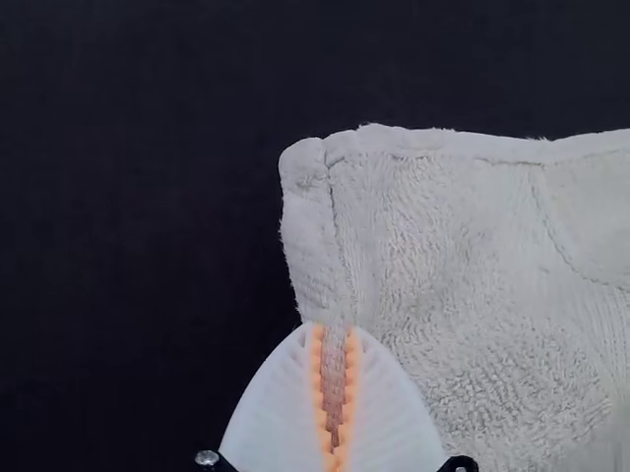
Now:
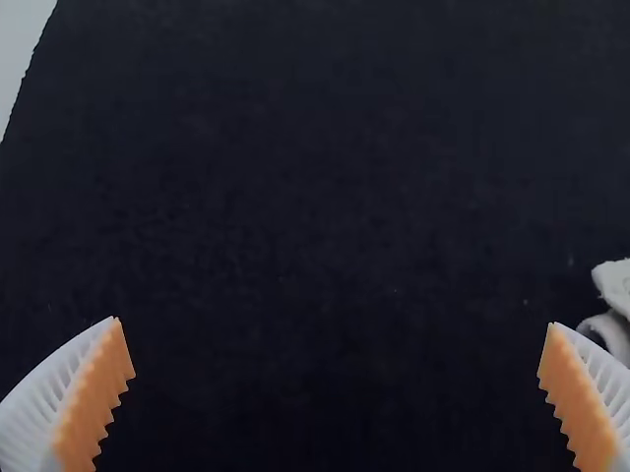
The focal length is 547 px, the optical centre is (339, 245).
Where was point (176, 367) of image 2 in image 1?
out of view
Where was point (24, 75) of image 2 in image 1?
out of view
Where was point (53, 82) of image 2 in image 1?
out of view
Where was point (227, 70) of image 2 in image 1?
[94, 148]
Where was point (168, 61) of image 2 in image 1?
[15, 141]
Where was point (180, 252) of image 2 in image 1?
out of view
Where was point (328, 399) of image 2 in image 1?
out of view
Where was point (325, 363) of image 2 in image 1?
out of view
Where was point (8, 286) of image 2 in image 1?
out of view
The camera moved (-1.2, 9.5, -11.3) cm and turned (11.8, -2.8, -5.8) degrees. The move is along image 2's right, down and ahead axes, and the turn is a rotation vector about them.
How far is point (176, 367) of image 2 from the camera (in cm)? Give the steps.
Same point in image 1: out of view, so can't triangulate
Depth ≈ 19.7 cm
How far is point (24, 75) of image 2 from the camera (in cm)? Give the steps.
Same point in image 1: out of view, so can't triangulate
Depth ≈ 29.0 cm
